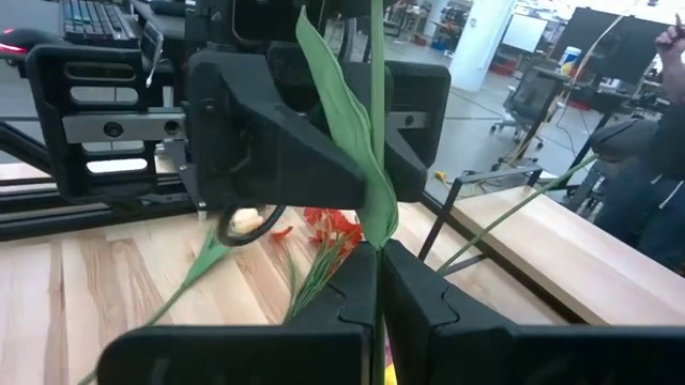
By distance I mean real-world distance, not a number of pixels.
How far are pixel (188, 261) and pixel (105, 91) from each other? -> 344 mm
Between pixel (614, 267) and pixel (24, 42), what's the distance? -> 1077 mm
What is the range offset of pixel (459, 17) behind pixel (188, 261)? -> 4201 mm
Where along the depth axis is pixel (24, 42), counting from the camera? -> 701 mm
Could you estimate how far pixel (105, 91) is from the camera? -> 130 mm
Tell me the distance between the camera and pixel (81, 302). -> 353 mm
How far into the scene is pixel (139, 94), counting from the camera? -> 136 mm
Tell me the distance from the viewpoint to pixel (614, 267). -> 383 mm
